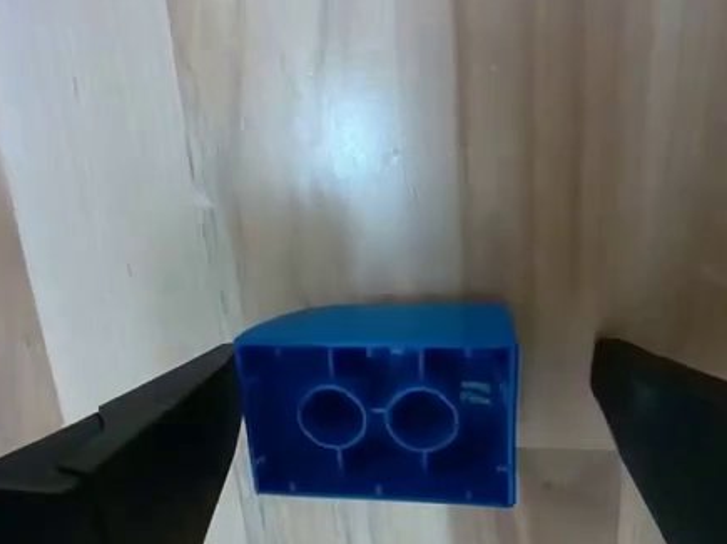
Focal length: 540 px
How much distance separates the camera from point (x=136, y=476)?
6.7 centimeters.
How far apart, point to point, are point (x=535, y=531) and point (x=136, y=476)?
8.4 centimeters.
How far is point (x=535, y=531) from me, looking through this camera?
11.2 centimeters.
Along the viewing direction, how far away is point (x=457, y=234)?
9.6 centimeters.
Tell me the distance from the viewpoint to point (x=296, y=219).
10.0 centimeters.
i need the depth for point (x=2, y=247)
11.2 centimeters.
